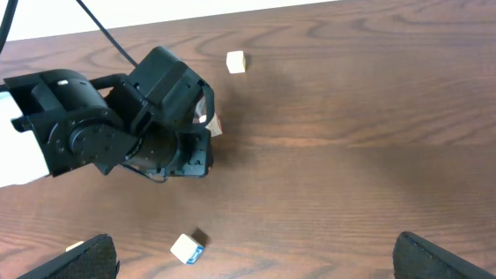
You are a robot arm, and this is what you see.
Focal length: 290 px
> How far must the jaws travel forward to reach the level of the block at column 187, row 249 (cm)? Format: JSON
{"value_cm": 24.1}
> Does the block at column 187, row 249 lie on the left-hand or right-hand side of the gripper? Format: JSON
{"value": "left"}
